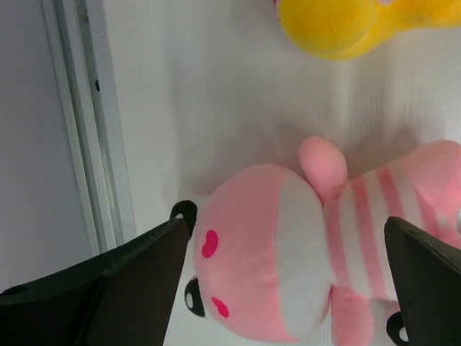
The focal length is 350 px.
Prompt: does the gripper's pointing line pass within 0.031 m of the plush seen at (337, 13)
Response: no

Prompt: The plush seen at (337, 13) — how far ahead of the fingertips along the approach axis? Give it in metres.
Response: 0.067 m

